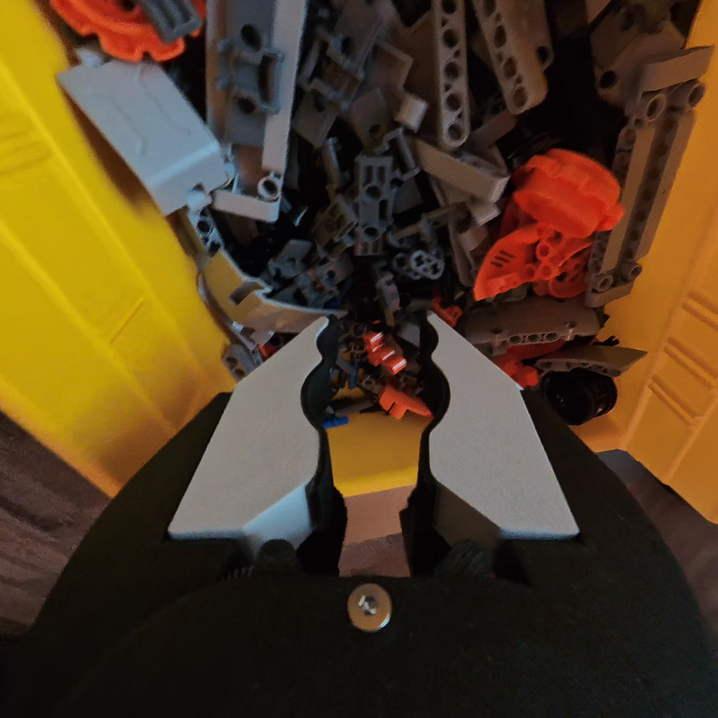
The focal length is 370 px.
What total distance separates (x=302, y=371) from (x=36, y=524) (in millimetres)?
2109

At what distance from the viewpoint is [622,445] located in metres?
0.198

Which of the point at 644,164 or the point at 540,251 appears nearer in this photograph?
the point at 644,164

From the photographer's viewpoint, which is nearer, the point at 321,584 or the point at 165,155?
the point at 321,584

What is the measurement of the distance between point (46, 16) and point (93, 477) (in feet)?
0.402

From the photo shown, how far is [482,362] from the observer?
0.103 m

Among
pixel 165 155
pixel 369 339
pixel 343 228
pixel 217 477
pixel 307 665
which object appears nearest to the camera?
pixel 307 665

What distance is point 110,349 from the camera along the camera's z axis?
0.110 metres

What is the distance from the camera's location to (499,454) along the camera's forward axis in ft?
0.248

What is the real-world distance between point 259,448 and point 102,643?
3.6 centimetres

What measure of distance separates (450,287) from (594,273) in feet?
0.195

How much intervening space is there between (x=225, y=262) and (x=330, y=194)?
45 mm

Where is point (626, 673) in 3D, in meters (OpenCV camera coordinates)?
(0.032, 0.038, 0.043)

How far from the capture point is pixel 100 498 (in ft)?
5.027

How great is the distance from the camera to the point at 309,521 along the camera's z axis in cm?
7.5

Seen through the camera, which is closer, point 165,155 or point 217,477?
point 217,477

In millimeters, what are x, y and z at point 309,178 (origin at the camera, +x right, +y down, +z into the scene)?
(-18, -66, 135)

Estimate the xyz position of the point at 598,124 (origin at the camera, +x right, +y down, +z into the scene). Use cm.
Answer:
(7.8, -7.7, 11.4)

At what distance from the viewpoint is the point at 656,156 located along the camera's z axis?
4.84 inches

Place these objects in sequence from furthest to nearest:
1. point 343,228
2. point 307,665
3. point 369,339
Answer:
1. point 369,339
2. point 343,228
3. point 307,665

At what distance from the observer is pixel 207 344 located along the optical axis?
0.510ft

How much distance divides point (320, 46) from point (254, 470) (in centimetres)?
11.6

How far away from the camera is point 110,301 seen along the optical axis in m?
0.112
